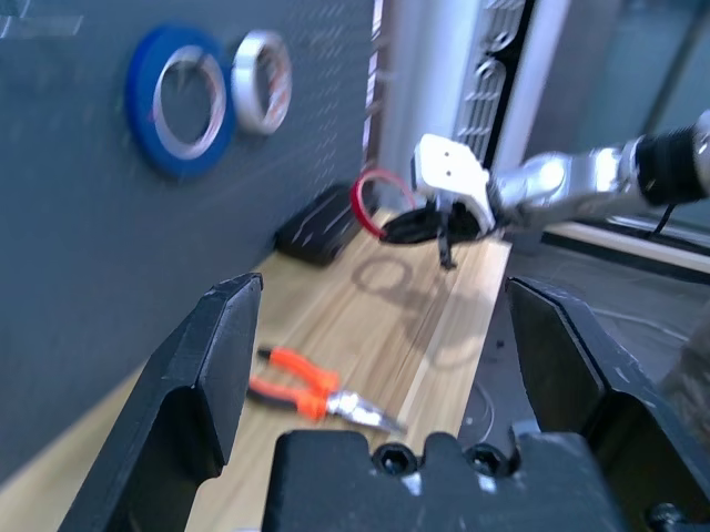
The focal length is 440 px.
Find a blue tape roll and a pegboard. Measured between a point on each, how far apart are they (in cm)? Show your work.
Blue tape roll: at (181, 160), depth ≈ 36.6 cm
Pegboard: at (114, 248), depth ≈ 34.4 cm
Gap across the image ≈ 8.7 cm
Depth gap = 36.6 − 34.4 = 2.2 cm
Distance = √(gap across the image² + depth gap²) = √(8.7² + 2.2²) = 9.0 cm
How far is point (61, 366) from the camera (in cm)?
33.0
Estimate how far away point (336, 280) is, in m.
0.548
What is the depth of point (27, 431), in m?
0.320
